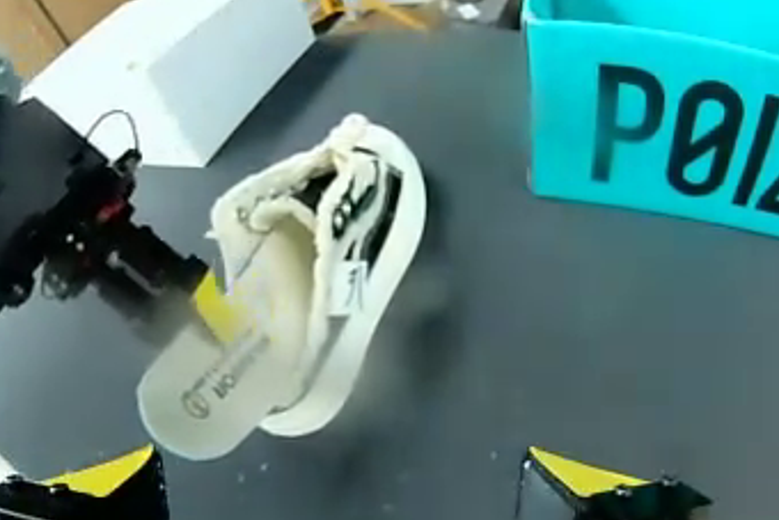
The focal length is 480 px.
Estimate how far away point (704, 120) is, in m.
0.239
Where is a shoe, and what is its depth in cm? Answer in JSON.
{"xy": [321, 232], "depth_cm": 29.4}
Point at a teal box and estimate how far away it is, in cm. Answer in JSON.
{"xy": [718, 83], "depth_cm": 21.3}
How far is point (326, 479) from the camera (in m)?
0.286
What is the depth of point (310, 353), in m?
0.286
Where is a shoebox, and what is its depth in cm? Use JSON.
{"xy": [189, 56], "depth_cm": 46.3}
